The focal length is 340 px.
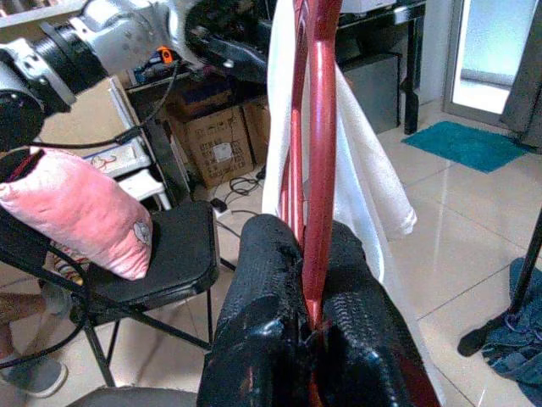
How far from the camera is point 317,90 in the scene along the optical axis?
60 mm

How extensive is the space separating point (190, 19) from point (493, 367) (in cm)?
103.7

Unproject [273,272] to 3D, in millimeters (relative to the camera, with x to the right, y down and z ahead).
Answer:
(1, 14, 66)

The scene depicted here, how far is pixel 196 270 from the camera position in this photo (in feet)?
2.853

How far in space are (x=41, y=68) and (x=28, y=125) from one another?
0.050 metres

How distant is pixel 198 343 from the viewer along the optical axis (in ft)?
2.995

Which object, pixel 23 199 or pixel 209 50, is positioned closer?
pixel 209 50

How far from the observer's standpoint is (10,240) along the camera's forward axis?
27.51 inches

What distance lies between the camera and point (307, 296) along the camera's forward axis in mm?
63

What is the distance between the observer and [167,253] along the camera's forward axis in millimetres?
940

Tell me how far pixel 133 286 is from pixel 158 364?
40.3cm

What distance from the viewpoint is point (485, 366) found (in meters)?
0.881

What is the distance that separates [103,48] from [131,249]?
658mm

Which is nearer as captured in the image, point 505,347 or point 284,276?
point 284,276

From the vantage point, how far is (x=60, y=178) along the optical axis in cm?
78.6

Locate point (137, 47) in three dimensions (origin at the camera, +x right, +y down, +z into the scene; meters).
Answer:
(-0.126, -0.143, 0.319)
